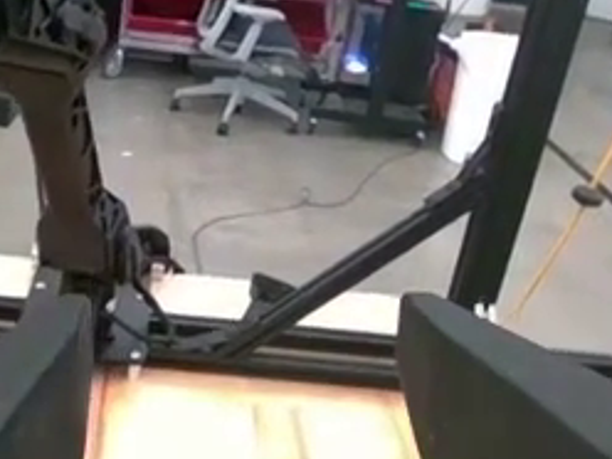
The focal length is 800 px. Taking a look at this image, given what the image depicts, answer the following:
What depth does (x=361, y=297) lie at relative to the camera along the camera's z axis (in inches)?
38.94

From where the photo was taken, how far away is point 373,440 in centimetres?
75.3

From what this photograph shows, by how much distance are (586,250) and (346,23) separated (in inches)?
71.03

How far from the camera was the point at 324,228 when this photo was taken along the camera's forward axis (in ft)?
10.628

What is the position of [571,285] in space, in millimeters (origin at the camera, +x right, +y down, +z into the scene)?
(971, 204, 3194)

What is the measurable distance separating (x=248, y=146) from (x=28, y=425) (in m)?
3.886

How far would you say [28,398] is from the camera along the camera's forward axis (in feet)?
0.236

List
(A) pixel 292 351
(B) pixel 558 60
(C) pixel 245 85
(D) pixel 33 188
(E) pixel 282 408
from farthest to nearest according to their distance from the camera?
(C) pixel 245 85 > (D) pixel 33 188 > (A) pixel 292 351 > (E) pixel 282 408 > (B) pixel 558 60

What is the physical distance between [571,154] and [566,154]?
145 millimetres

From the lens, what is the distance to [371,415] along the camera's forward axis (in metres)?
0.788

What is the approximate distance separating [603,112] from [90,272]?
4617 millimetres

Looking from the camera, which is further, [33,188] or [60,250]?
[33,188]

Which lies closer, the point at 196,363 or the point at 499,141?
the point at 499,141

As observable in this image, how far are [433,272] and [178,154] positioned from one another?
1.350 meters

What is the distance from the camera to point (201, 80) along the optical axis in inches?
181.20

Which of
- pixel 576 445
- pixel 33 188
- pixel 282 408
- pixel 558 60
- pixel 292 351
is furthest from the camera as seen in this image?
pixel 33 188

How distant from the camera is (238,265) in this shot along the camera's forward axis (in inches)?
110.72

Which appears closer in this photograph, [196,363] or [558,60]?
[558,60]

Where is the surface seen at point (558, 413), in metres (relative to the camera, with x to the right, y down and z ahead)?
(0.022, 0.016, 0.076)

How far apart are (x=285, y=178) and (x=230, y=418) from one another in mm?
2932

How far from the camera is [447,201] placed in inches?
29.33

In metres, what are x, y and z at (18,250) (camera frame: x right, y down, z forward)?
(-0.951, 0.071, 2.530)

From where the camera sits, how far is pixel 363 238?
3211 mm
